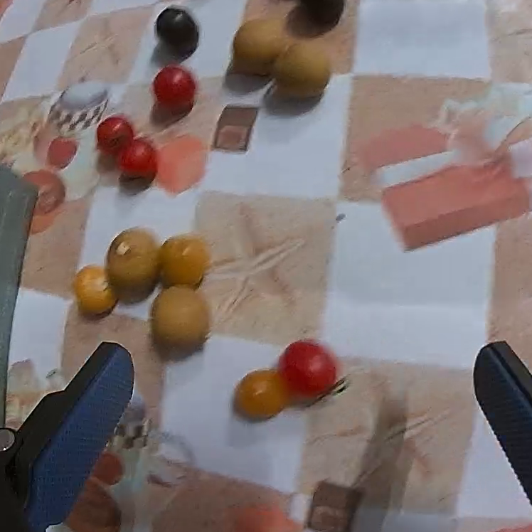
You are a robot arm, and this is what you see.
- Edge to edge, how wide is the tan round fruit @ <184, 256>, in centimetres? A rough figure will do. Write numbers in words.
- Two centimetres.
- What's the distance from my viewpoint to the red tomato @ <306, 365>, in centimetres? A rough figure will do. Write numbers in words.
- Fifteen centimetres.
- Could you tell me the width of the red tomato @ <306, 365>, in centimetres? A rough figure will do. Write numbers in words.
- Two centimetres.
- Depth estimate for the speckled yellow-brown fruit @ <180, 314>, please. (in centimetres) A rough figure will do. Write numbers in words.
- Seventeen centimetres.
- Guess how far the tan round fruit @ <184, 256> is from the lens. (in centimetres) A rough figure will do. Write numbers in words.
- Eighteen centimetres.
